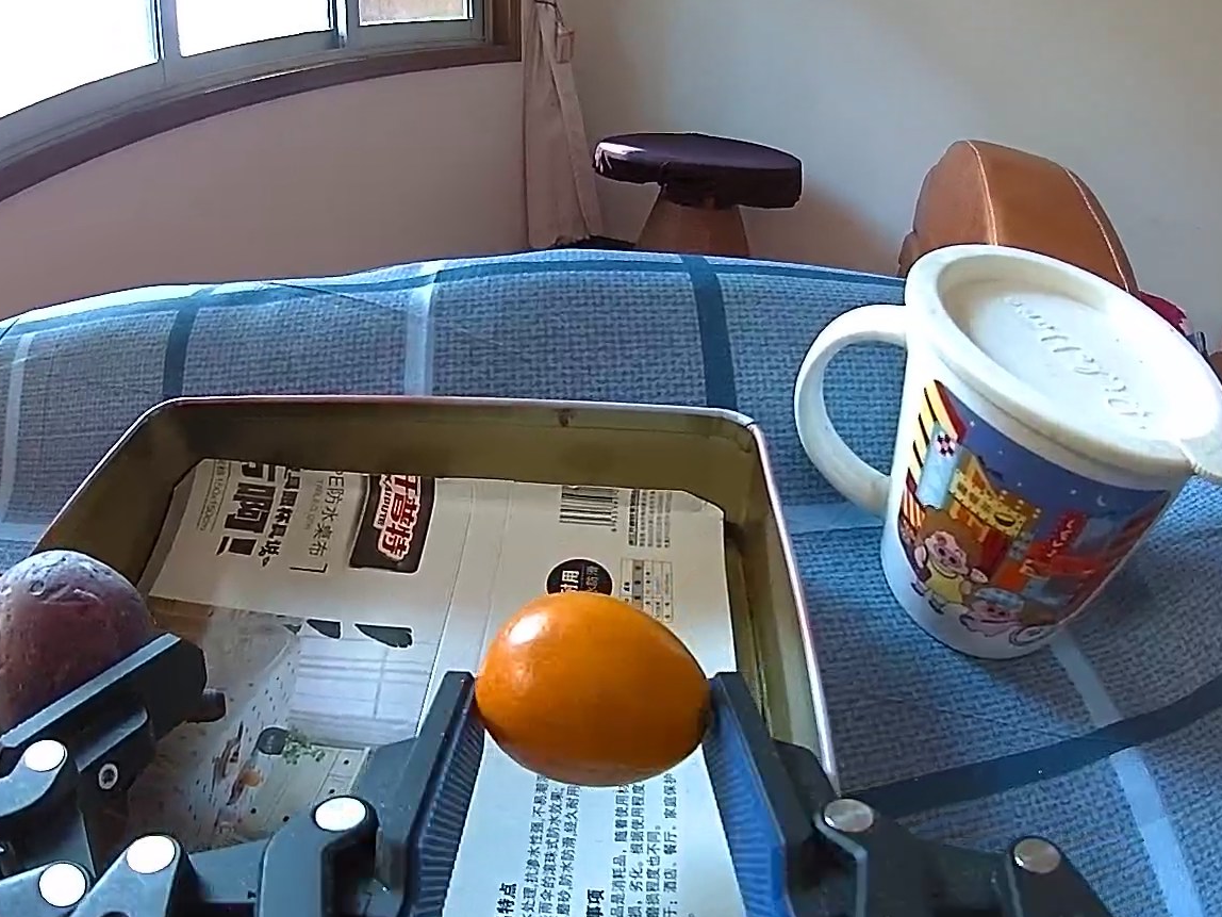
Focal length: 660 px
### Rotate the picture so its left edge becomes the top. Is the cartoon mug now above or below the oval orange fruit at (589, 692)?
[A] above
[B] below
[B] below

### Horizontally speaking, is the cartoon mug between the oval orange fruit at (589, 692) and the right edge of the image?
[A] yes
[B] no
[A] yes

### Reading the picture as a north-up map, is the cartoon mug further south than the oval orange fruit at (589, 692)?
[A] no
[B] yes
[A] no

